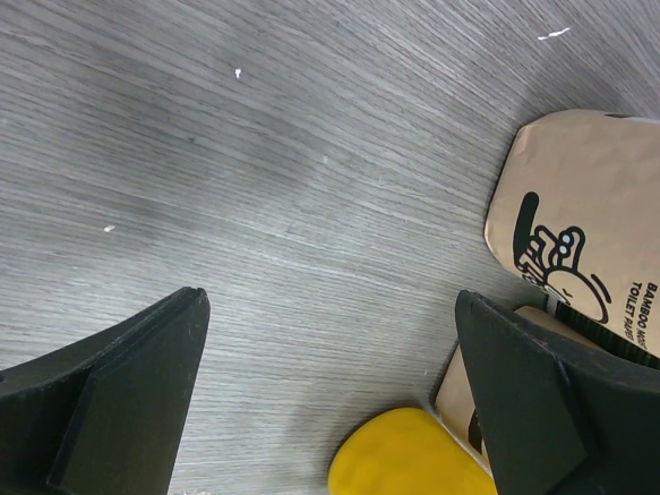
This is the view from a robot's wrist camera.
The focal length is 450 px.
Input: What is the depth value of the tan roll near (611, 230)? In centimeters, please.
Output: Roughly 18.1 cm.
Input: Point (427, 41) — depth? In centimeters, please.
Output: Roughly 18.4 cm.
Input: Check which of point (263, 213) and point (73, 97) is farther from the camera.
Output: Point (263, 213).
Input: Roughly how far is point (116, 139) from the tan roll near (611, 230) in the actual scene? In centimeters, please.
Output: Roughly 19.4 cm.
Input: From where the camera stands, is point (231, 249) or point (111, 491) closer?
Output: Point (111, 491).
Input: At what distance from the camera does point (103, 181) appear? In centimeters, please.
Output: Roughly 15.3 cm.
Input: How much is the distance from point (427, 41) to point (73, 97)? In centimeters, please.
Output: Roughly 13.6 cm.
